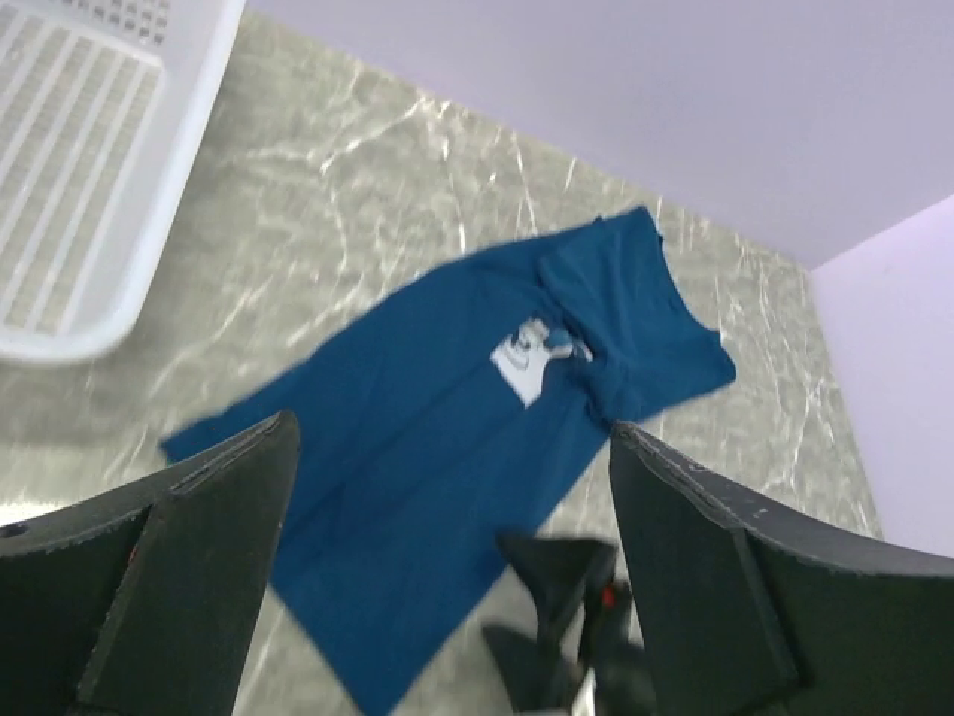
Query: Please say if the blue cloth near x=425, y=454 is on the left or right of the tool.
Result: left
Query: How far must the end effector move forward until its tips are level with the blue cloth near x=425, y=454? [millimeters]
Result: 154 millimeters
